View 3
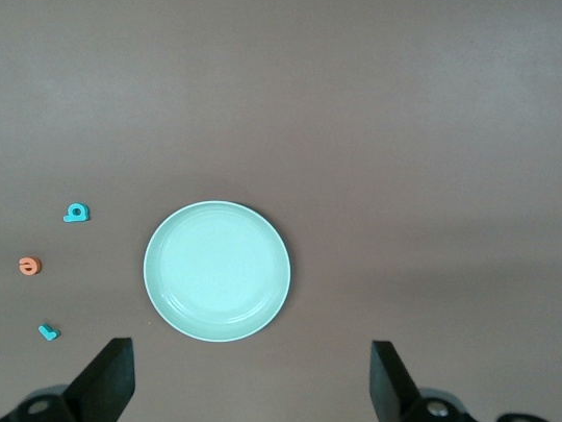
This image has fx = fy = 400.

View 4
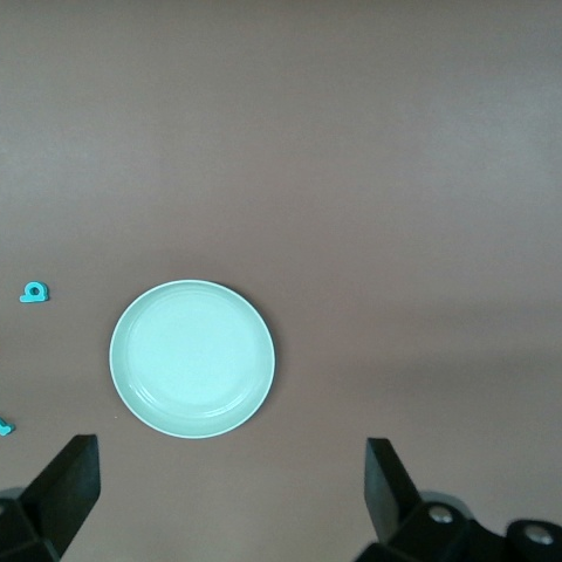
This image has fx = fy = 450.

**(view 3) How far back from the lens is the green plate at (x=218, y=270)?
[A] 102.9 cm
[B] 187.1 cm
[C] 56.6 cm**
C

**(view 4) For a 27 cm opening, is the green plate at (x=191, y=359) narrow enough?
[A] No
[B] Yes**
B

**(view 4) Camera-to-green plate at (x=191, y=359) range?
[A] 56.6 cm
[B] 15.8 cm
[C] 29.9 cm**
A

